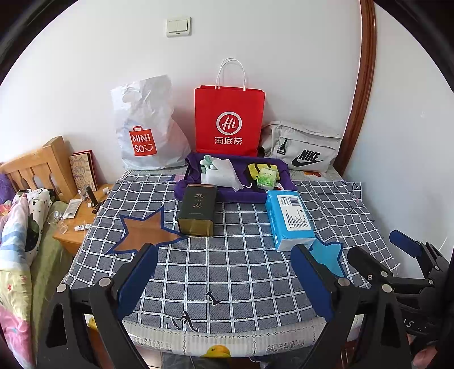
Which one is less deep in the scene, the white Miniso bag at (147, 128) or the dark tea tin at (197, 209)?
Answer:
Looks like the dark tea tin.
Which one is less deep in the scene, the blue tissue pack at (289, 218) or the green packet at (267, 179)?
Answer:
Looks like the blue tissue pack.
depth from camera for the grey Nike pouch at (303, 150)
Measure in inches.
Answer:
Somewhere near 23.5 inches.
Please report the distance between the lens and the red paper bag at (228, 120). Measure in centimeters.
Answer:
Somewhere near 54.3 centimeters.
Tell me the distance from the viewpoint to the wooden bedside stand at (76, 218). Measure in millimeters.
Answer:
Close to 590 millimeters.
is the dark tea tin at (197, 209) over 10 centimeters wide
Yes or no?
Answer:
No.
